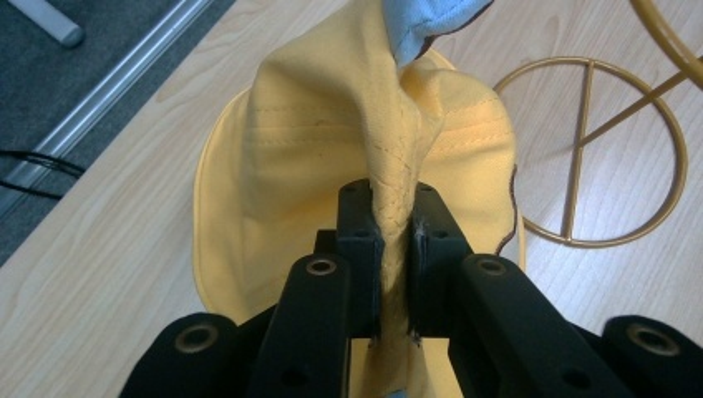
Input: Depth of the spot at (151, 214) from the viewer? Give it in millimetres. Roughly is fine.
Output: 292 millimetres.
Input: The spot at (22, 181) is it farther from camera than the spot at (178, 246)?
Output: Yes.
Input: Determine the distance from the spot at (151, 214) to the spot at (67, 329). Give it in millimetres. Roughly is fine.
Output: 105 millimetres.
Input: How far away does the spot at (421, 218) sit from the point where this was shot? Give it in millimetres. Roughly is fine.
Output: 88 millimetres.
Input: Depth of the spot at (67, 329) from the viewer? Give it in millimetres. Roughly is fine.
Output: 274 millimetres.
